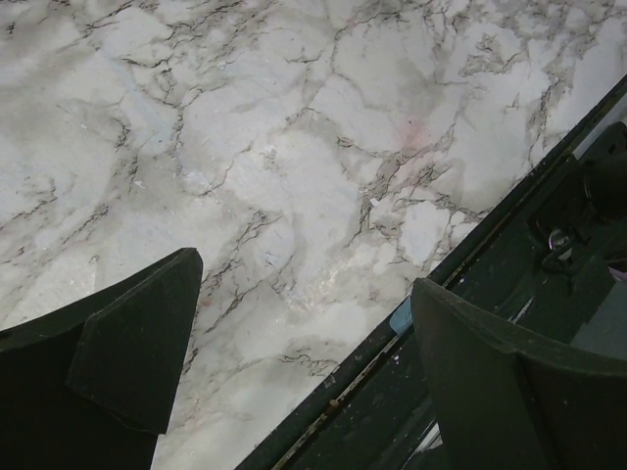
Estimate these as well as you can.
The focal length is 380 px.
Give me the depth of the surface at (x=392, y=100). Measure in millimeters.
317 mm.
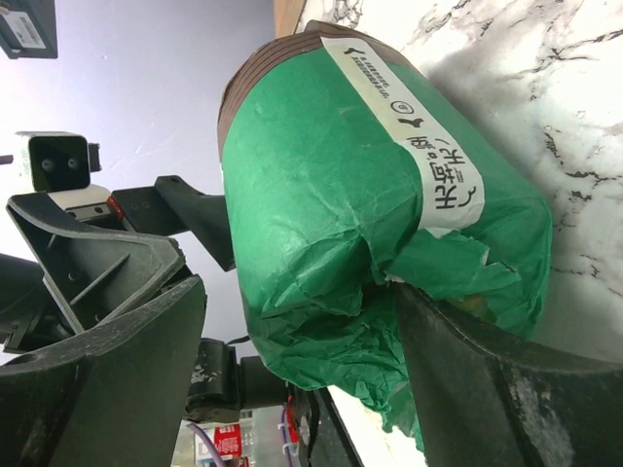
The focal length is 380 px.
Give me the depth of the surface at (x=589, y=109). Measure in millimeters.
117 mm.
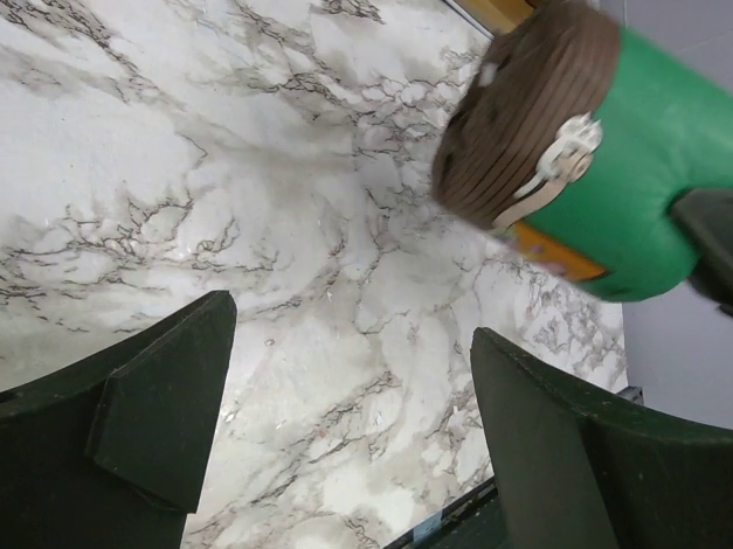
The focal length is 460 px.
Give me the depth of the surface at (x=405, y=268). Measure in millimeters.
343 mm.
